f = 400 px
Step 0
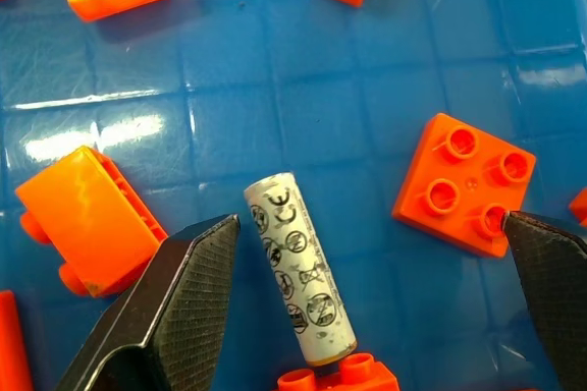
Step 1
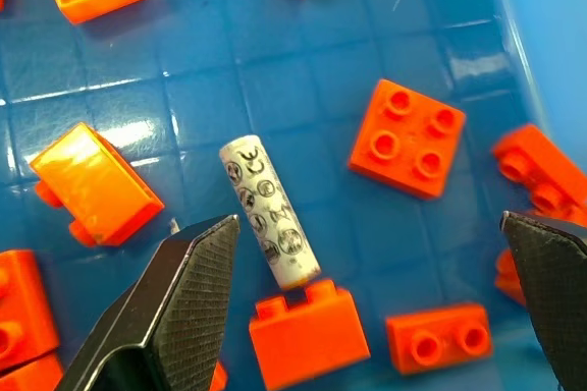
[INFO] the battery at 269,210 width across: 1.4 centimeters
